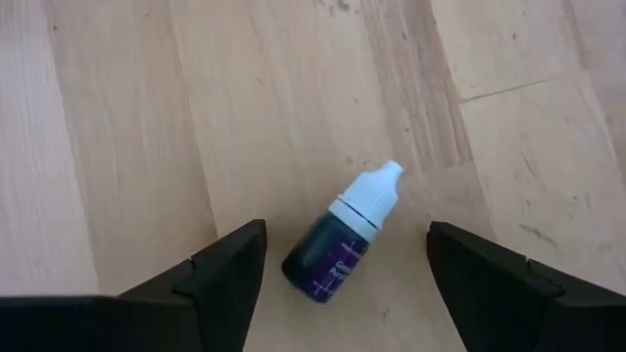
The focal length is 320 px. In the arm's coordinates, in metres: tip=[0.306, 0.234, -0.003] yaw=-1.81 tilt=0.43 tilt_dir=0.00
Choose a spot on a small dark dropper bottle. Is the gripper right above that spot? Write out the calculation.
Small dark dropper bottle: at (342, 245)
Spot straight below the gripper: (344, 231)
Gap right in the picture ~ -0.001 m
Gap up in the picture ~ -0.003 m
Picture right, in the arm's axes = (cos(yaw), sin(yaw)) = (cos(-1.81), sin(-1.81)) = (-0.237, -0.972)
Picture up, in the arm's axes = (-sin(yaw), cos(yaw)) = (0.972, -0.237)
Move = gap right * picture right + gap up * picture up = -0.001 * (-0.237, -0.972) + (-0.003) * (0.972, -0.237) = (-0.003, 0.002) m
New position = tip + move = (0.306, 0.234) + (-0.003, 0.002) = (0.303, 0.236) m
Distance to move = sqrt((-0.003)**2 + 0.002**2) = 0.004 m
Lined up (within 0.02 m)? 0.004 < 0.02, so yes
